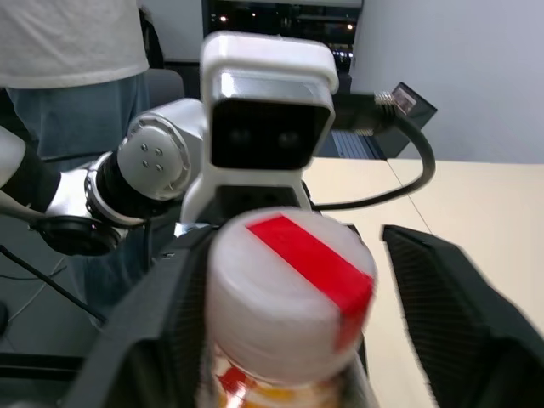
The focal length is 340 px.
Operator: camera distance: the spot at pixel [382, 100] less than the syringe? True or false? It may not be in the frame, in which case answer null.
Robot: null
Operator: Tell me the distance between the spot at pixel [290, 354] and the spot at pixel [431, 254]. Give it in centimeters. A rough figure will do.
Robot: About 4 centimeters
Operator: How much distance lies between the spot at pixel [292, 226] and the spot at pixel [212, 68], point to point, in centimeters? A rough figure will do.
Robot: About 6 centimeters
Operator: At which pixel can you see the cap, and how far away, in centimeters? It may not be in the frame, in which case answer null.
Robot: [289, 280], 8 centimeters
